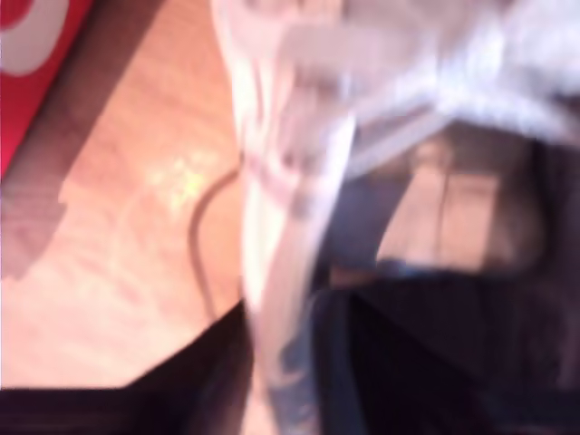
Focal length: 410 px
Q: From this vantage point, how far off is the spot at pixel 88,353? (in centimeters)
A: Approximately 18.6cm
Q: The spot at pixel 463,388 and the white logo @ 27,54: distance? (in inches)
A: Approximately 6.4in
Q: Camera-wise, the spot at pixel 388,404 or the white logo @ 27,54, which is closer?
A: The spot at pixel 388,404
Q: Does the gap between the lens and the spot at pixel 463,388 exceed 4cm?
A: Yes
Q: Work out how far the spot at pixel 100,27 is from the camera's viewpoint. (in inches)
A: Approximately 6.3in
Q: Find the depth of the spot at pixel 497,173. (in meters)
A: Approximately 0.149m
